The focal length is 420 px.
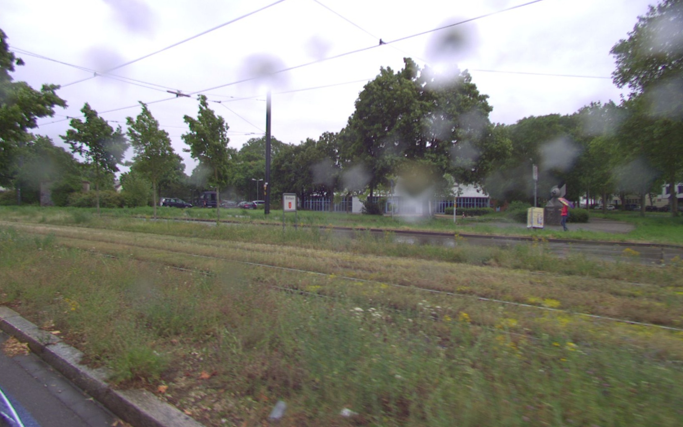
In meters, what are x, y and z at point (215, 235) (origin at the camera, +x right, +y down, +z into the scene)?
(-5.05, 0.84, 16.88)

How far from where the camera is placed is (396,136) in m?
30.2

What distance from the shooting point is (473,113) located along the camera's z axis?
30.7 m

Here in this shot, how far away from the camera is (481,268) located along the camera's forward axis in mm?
9204

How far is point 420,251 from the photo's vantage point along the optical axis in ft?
38.2

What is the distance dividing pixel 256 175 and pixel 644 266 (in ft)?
210

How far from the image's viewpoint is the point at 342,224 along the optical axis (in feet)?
78.8

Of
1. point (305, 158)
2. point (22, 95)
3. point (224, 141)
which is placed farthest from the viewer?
point (305, 158)

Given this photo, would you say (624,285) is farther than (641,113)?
No

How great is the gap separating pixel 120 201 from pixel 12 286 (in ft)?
146

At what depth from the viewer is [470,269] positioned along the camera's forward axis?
349 inches

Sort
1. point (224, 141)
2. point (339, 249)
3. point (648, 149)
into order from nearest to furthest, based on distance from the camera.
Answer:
point (339, 249) → point (224, 141) → point (648, 149)

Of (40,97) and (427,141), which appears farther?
(427,141)

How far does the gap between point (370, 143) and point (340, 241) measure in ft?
71.7

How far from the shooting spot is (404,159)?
98.0ft

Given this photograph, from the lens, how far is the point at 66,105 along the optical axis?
35.8 feet

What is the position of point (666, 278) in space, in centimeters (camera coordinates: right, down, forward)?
(628, 121, 813)

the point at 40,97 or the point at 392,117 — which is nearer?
the point at 40,97

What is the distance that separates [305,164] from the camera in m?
49.0

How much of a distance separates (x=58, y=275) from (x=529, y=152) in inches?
2034

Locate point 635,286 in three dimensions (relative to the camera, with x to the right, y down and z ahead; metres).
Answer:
(5.12, 1.23, 7.32)

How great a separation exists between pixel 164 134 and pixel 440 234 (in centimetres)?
1605

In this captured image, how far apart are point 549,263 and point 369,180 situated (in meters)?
28.0
